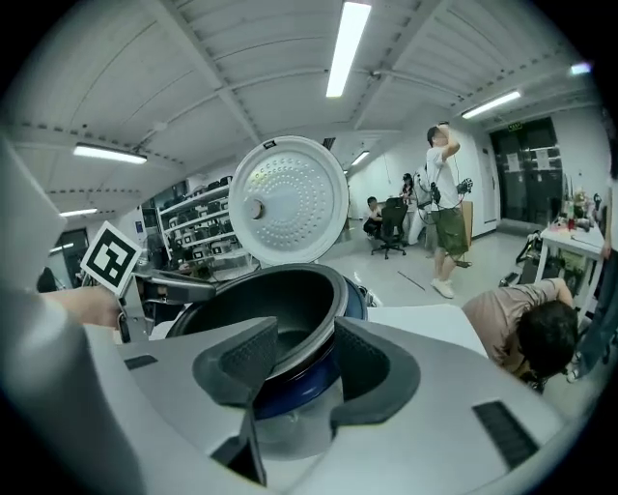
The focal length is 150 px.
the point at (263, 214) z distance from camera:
1 foot
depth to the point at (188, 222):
9 feet
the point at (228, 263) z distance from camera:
10 feet
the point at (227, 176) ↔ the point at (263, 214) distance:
9 feet
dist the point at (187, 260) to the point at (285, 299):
11 feet
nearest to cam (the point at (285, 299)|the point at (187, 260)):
The point at (285, 299)
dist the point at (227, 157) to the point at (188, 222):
5 feet
